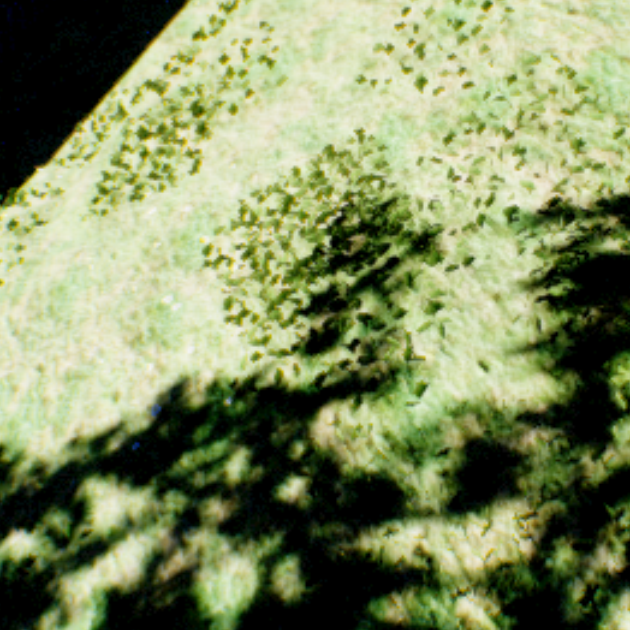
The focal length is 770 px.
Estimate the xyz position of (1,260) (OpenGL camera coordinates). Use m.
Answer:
(-3.17, 0.62, -8.69)

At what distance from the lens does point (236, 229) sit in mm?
6638

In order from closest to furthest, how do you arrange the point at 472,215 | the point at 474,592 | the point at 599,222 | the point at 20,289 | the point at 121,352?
the point at 474,592
the point at 599,222
the point at 472,215
the point at 121,352
the point at 20,289

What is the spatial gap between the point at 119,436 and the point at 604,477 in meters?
3.53

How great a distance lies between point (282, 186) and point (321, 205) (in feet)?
2.11

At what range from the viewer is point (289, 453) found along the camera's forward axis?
16.8 ft

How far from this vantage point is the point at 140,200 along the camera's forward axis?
770 centimetres

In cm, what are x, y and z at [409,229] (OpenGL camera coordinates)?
(70, 63, -549)

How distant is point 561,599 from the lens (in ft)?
13.2

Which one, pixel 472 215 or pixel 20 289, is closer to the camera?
pixel 472 215

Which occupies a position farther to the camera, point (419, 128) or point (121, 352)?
point (121, 352)

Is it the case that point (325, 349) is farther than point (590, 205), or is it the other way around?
point (325, 349)

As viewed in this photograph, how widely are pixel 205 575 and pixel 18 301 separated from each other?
4041mm

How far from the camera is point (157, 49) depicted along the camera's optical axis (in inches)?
419

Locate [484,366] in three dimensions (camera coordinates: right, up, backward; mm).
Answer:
(1073, -313, -4752)

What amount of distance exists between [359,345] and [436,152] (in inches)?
65.2

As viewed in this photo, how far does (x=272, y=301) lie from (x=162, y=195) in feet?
7.57

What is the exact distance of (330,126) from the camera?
669cm

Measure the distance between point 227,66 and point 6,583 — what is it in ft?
17.3

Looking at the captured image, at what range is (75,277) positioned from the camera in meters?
7.60

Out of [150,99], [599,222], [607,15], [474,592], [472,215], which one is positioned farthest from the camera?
[150,99]

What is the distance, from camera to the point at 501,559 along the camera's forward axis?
4273 millimetres

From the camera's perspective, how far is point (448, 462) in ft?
15.0
